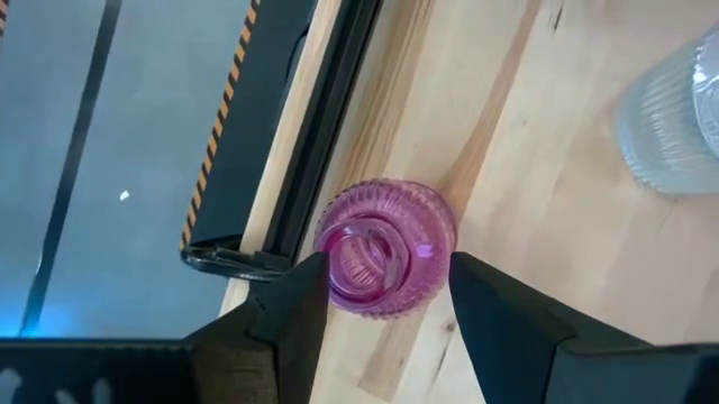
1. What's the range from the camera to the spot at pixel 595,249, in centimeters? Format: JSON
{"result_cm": 20.9}
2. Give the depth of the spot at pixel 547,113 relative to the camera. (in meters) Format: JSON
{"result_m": 0.217}
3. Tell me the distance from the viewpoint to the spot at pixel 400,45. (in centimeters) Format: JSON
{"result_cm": 23.9}
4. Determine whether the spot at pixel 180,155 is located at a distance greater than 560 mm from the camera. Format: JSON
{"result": true}
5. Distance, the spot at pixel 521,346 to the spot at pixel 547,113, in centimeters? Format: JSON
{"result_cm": 18.8}
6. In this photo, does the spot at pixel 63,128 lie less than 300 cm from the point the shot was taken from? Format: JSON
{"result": true}
